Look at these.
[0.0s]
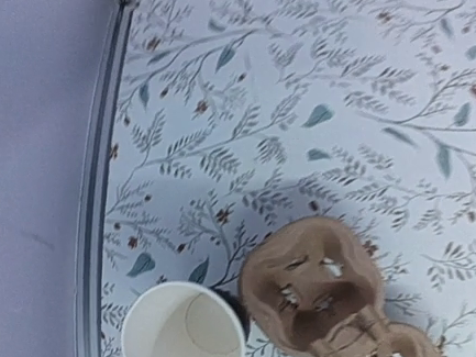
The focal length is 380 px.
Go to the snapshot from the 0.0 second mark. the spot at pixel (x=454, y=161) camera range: 319 millimeters.
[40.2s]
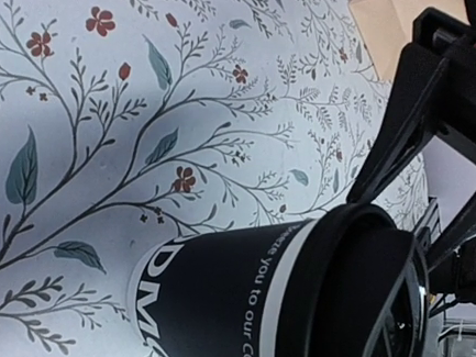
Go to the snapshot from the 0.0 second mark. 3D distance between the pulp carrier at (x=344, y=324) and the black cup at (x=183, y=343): 144 millimeters.
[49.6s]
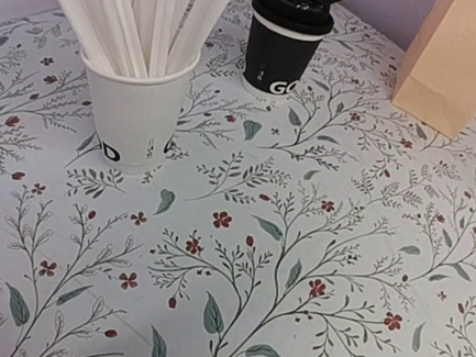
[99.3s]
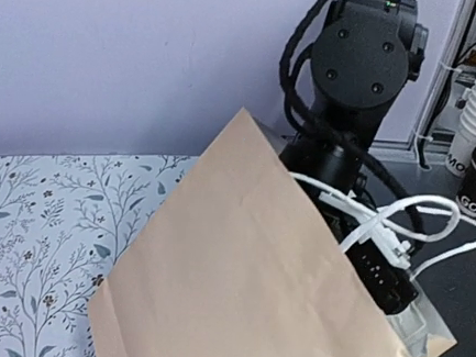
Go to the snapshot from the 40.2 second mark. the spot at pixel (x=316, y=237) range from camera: 106 millimeters.
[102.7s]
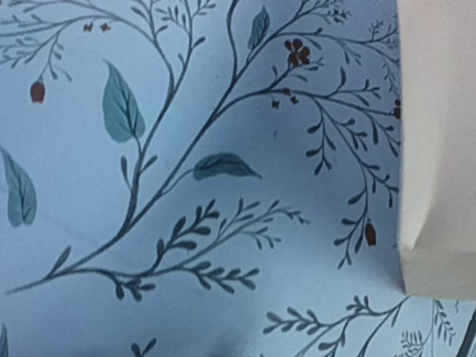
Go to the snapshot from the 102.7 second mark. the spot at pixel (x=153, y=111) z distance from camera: 131 millimeters.
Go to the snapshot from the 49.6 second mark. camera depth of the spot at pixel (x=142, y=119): 265 millimeters.
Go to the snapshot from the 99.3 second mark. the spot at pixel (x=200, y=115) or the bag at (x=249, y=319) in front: The bag at (x=249, y=319).
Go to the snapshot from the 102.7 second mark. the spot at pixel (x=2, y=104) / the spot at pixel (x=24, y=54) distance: 20 millimeters.
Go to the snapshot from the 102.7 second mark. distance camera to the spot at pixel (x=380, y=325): 154 millimeters.
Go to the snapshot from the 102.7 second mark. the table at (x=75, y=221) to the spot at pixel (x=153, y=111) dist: 47 millimeters.
